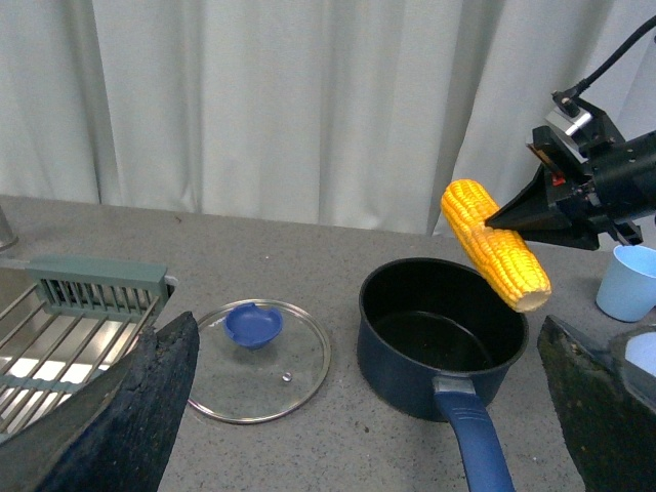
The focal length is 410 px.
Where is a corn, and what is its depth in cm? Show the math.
Position in the image: (497, 251)
Endpoints: (472, 261), (514, 231)
Size in pixels = sqrt((514 - 472)^2 + (261 - 231)^2) = 52 px
Physical size: about 4.2 cm
Distance = focal length * physical size / size in pixels = 410 * 4.2 / 52 = 33.1 cm
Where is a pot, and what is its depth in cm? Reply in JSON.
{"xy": [441, 340], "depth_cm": 48.9}
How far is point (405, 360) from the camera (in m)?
0.363
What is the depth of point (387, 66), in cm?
56.8
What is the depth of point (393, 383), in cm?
39.2
